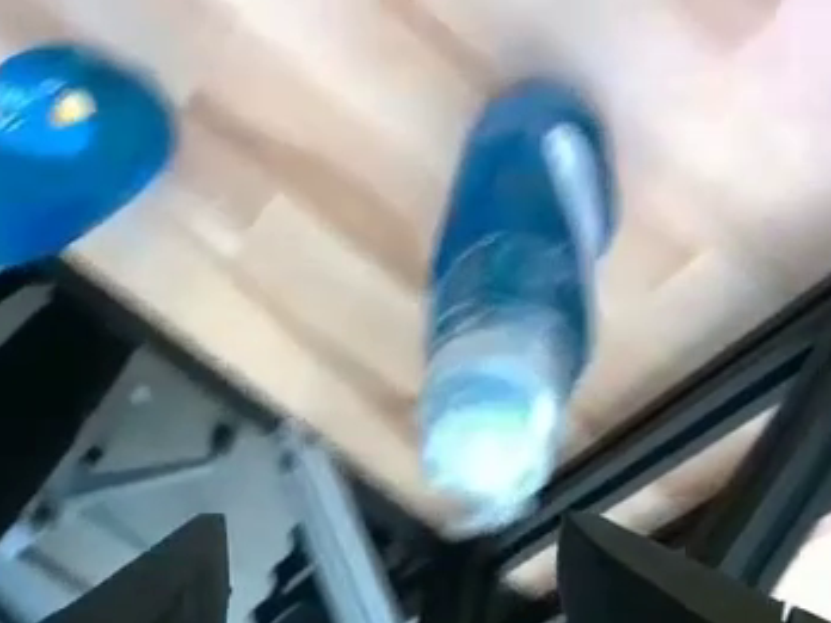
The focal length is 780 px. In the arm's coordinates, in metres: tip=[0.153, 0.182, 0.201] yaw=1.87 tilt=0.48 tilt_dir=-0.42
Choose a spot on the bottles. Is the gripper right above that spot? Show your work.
Bottles: pixel (497, 356)
Going straight down, the gripper lands at: (511, 270)
Gap right in the image ≈ 0.002 m
Gap up in the image ≈ -0.005 m
Image right, in the arm's axes = (cos(yaw), sin(yaw)) = (cos(1.87), sin(1.87)) = (-0.295, 0.956)
Image up, in the arm's axes = (-sin(yaw), cos(yaw)) = (-0.956, -0.295)
Move = gap right × image right + gap up × image up = 0.002 × (-0.295, 0.956) + (-0.005) × (-0.956, -0.295) = (0.004, 0.003) m
Goal = tip + move = (0.153, 0.182) + (0.004, 0.003) = (0.157, 0.185) m
Distance to move = √(0.004² + 0.003²) = 0.005 m
Lined up (within 0.02 m)? 0.005 < 0.02, so yes
